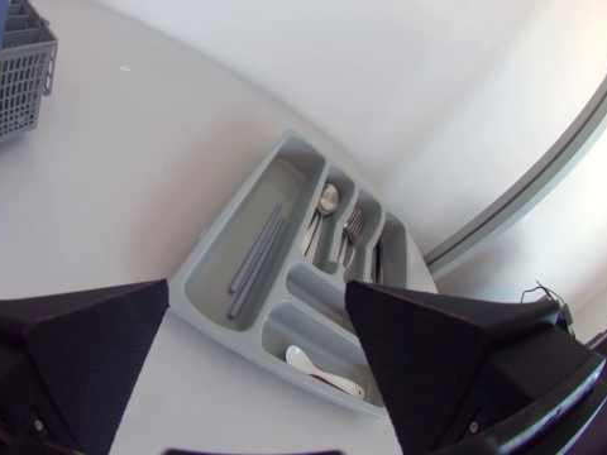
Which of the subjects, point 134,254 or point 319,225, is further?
point 319,225

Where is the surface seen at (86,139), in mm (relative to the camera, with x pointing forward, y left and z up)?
(269, 265, 108)

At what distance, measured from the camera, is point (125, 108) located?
341 millimetres

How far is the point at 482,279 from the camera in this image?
3.144 ft

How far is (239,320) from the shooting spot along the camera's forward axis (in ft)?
0.88

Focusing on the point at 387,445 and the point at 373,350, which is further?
the point at 387,445

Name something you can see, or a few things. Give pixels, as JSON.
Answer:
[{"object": "white spoon", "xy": [312, 369]}, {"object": "organizer", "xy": [215, 259]}]

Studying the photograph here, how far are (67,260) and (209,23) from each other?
66.0 cm

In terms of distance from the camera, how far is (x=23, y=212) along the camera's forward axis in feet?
0.58

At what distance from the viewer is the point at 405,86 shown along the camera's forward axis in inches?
24.18

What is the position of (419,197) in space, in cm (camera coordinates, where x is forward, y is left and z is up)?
(80.5, -34.6, 8.4)

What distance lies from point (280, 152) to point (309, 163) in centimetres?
5.3

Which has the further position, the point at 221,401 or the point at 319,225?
the point at 319,225

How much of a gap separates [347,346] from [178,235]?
22.3 centimetres

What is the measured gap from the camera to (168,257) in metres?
0.27

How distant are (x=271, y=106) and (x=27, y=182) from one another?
538mm

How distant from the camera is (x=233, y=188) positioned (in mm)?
382

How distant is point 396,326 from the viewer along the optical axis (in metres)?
0.07
